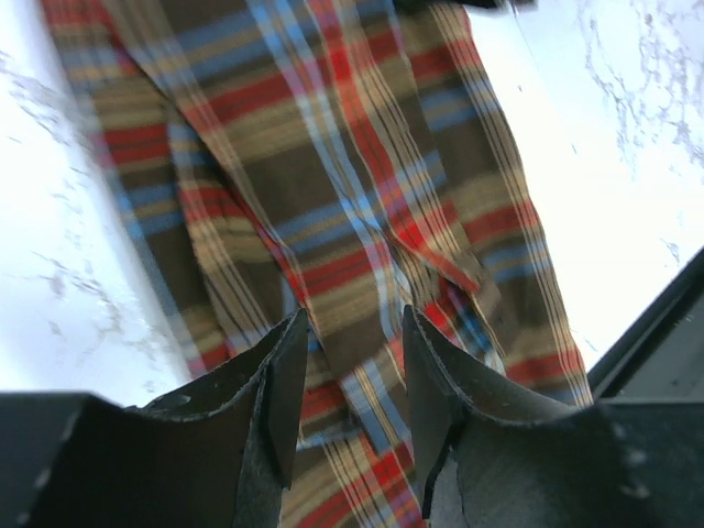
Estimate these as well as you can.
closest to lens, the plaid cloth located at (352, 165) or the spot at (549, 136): the plaid cloth located at (352, 165)
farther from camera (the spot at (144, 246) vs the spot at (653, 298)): the spot at (653, 298)
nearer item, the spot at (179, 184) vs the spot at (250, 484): the spot at (250, 484)
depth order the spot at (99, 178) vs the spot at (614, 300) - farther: the spot at (614, 300)
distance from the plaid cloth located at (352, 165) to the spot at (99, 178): 5.5 inches
